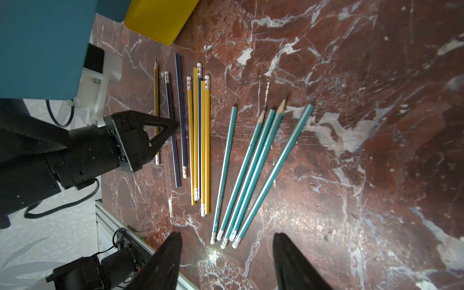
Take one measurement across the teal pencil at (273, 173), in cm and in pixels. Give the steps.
Real size ≈ 18.8 cm
Edge pixels: (234, 248), (310, 105)
Apparent size = √((310 - 234)² + (248 - 105)²) = 162 px
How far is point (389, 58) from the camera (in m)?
0.12
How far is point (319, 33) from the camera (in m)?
0.15
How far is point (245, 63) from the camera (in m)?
0.20
